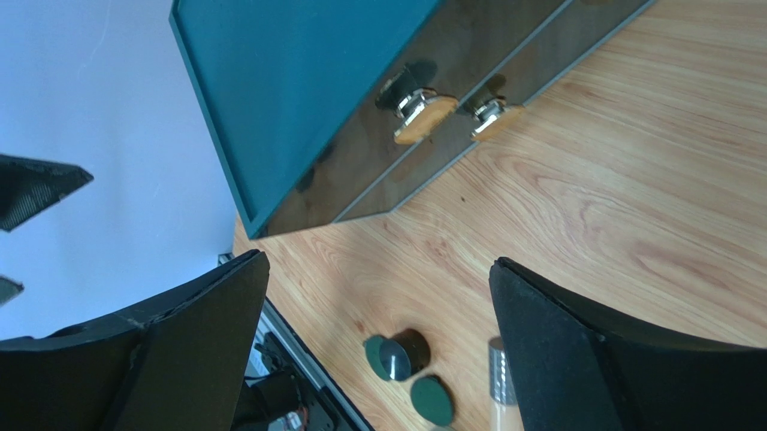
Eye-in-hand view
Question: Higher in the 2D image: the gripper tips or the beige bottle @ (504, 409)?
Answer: The gripper tips

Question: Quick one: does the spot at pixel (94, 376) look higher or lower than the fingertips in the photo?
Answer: Lower

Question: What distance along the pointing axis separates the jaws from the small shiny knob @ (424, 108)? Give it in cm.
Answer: 8.6 cm

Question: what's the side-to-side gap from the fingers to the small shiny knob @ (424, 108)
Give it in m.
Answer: Right by 0.024 m

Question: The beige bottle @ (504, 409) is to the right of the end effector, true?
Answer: Yes

